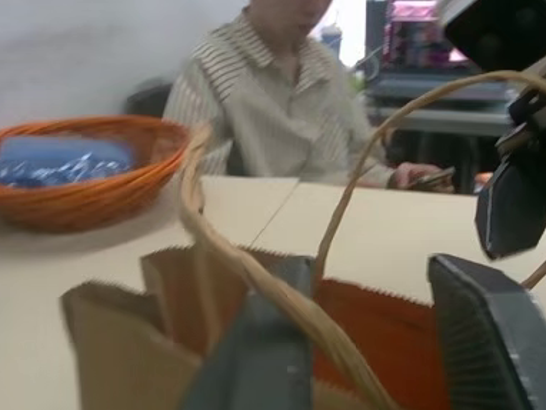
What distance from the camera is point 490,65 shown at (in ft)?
0.796

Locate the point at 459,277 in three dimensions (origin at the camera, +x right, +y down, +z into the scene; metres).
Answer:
(0.028, 0.011, 0.083)

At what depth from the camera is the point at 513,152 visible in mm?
252

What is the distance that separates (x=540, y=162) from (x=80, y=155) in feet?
2.009

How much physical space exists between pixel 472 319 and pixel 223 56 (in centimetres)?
92.0

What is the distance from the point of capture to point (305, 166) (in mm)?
1016

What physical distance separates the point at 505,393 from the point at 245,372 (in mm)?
30

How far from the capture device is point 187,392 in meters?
0.065

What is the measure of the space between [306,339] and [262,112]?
90.9cm

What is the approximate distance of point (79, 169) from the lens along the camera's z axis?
0.721m

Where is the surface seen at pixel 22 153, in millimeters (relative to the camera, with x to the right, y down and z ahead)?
(-308, -63, 716)

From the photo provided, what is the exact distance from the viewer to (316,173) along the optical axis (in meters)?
1.029

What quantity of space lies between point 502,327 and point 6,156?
0.742m

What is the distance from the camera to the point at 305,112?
3.307 ft

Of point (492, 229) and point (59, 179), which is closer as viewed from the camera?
point (492, 229)

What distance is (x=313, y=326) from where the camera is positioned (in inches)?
2.76

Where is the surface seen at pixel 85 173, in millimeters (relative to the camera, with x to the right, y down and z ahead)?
(-233, -38, 719)

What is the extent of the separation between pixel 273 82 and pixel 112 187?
0.408 metres

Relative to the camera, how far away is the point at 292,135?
0.986 metres
